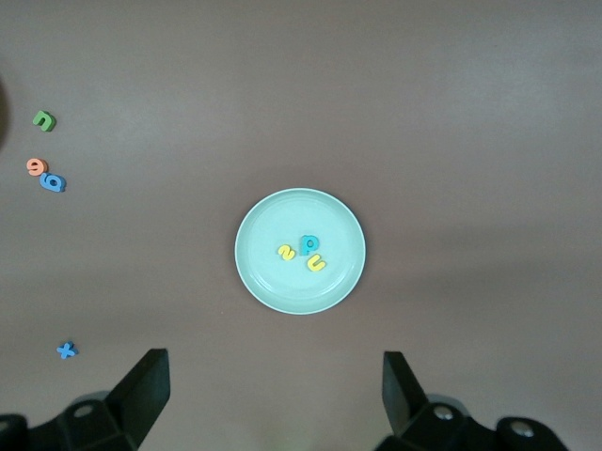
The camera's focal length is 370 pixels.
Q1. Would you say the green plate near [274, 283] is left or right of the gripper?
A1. The side of the gripper that the green plate near [274, 283] is on is the left.

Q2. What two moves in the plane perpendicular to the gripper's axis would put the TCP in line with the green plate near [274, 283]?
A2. The in-plane displacement from the gripper axis to the green plate near [274, 283] amounts to 32 mm to the left and 78 mm down.

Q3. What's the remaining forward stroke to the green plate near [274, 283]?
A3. Only counting the approach direction, the green plate near [274, 283] is forward of the fingertip plane by 413 mm.

